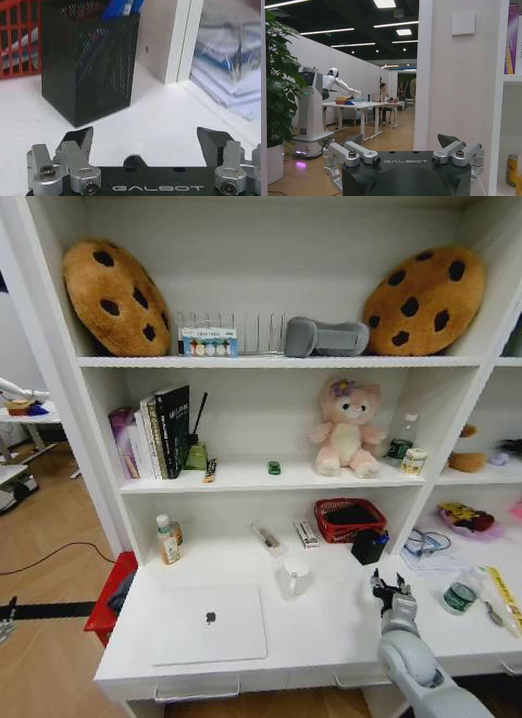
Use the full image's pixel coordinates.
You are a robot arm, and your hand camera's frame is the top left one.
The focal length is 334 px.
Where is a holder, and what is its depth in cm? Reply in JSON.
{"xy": [89, 58], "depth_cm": 30.4}
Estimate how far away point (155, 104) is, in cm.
37.8
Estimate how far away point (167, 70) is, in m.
0.413
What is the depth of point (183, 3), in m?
0.380
